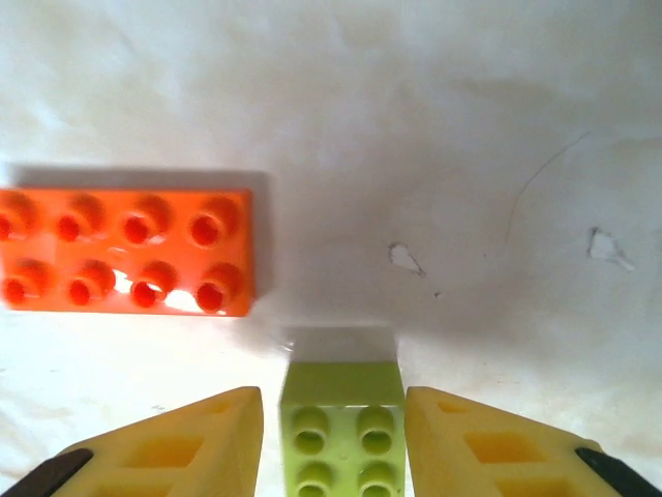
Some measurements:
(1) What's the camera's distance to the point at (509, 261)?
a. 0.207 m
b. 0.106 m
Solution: b
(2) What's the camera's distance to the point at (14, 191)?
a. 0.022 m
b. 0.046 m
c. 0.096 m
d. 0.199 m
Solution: c
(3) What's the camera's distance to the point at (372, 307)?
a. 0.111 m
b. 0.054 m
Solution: a
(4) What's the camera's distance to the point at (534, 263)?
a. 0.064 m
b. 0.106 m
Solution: b
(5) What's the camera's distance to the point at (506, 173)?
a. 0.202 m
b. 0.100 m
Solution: b
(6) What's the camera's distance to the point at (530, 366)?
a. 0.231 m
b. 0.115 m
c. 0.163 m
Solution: b
